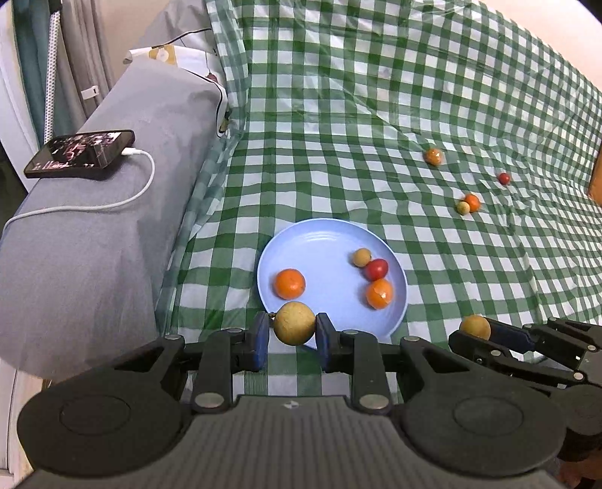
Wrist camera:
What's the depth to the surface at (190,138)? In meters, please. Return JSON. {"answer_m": 0.381}
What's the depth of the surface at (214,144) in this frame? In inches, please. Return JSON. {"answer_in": 18.8}
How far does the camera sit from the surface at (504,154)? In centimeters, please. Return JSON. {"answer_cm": 60.1}
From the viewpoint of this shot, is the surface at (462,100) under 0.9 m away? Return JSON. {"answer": true}
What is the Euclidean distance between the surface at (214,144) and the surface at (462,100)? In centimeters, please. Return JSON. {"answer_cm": 63.1}
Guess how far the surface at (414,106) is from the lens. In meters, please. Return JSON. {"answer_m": 0.587}
